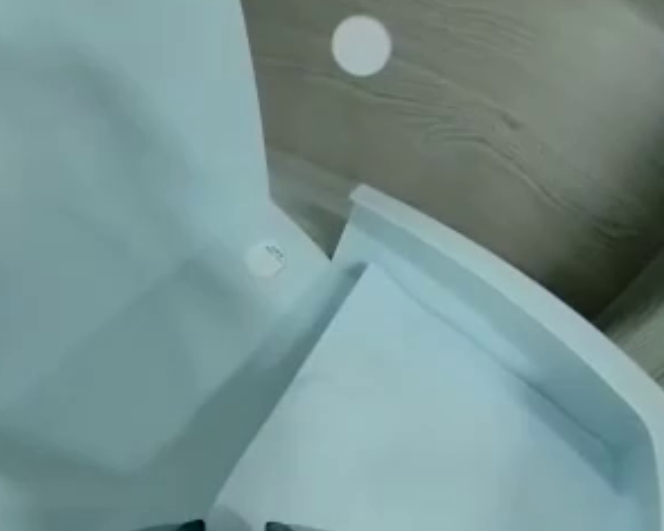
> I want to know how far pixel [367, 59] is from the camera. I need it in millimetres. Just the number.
289
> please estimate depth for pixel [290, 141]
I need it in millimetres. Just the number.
346
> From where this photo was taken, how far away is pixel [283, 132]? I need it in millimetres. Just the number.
344
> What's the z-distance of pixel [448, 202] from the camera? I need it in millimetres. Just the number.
322
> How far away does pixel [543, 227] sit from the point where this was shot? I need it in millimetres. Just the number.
298
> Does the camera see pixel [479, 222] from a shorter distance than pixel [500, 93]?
no
